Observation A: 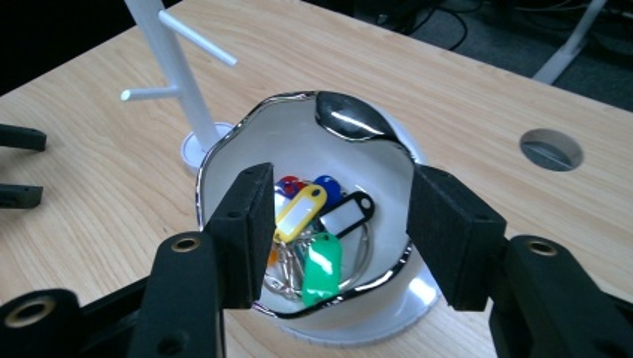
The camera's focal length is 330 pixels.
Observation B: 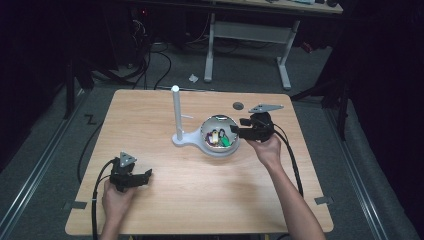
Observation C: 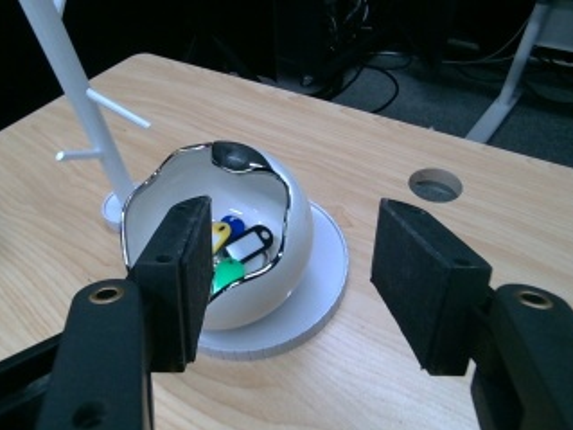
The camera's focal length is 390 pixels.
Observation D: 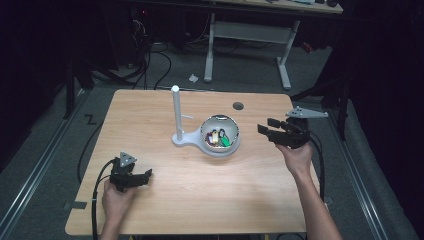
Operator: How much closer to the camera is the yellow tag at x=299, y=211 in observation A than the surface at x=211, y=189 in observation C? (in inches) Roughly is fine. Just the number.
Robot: 4
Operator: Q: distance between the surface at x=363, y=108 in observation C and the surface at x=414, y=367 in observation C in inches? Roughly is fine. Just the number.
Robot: 58
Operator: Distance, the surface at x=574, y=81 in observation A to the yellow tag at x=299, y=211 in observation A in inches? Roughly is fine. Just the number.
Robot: 59
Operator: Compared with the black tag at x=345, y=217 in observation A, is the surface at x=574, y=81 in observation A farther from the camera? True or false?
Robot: True.
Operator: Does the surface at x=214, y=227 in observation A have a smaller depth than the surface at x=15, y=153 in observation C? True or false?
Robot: True.
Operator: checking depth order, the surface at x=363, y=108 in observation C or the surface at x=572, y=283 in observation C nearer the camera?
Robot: surface at x=572, y=283 in observation C
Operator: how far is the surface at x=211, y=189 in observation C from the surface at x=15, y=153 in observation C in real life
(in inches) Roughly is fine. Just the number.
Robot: 13
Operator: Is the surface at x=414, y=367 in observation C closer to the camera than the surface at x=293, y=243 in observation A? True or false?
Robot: False.
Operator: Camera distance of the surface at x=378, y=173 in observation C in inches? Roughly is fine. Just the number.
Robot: 16
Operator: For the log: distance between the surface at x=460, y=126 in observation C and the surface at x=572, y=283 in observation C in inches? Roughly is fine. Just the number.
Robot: 52
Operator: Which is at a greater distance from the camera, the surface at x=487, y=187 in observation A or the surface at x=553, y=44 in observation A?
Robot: surface at x=553, y=44 in observation A
